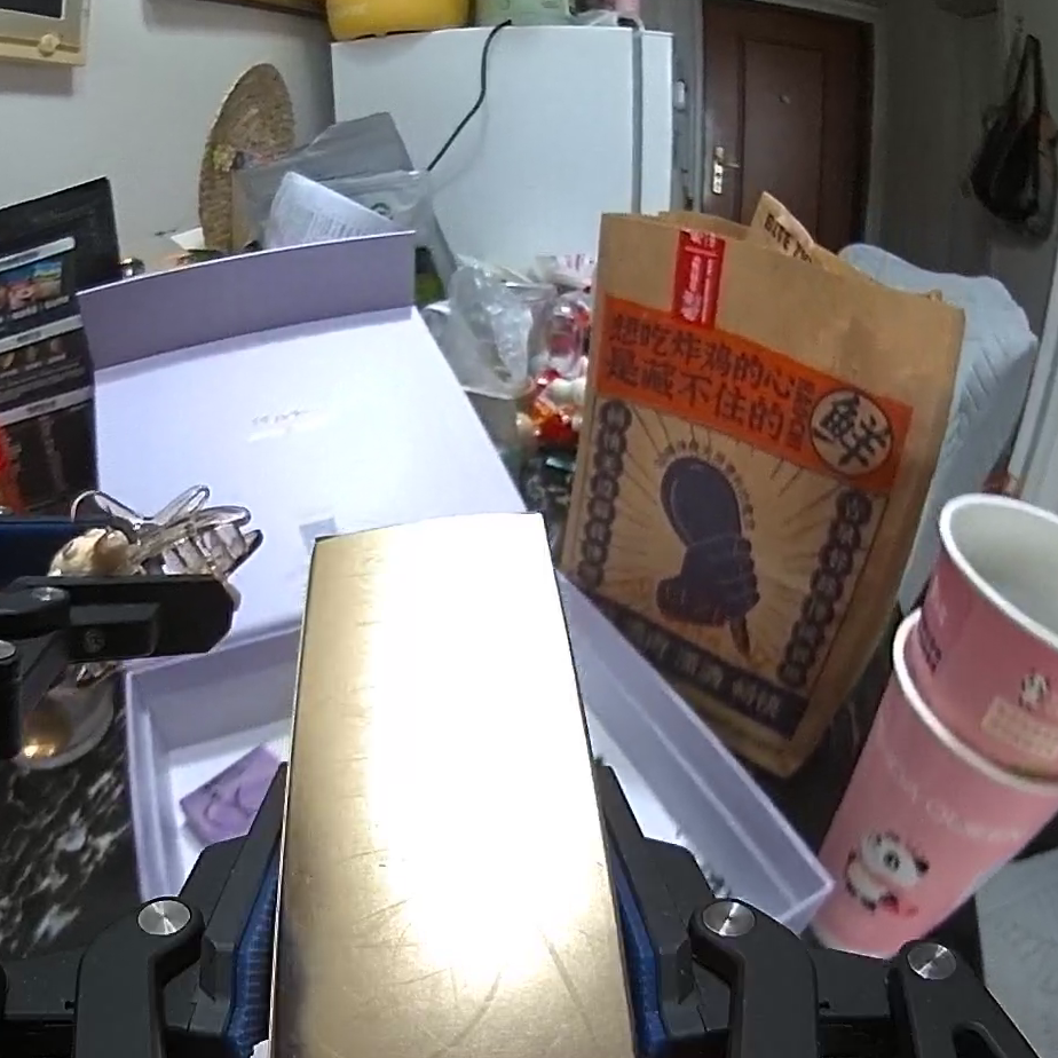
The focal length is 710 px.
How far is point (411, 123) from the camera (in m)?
0.872
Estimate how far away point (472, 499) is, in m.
0.379
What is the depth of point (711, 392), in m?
0.264
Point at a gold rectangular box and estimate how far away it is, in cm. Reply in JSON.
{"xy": [451, 973], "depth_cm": 7.6}
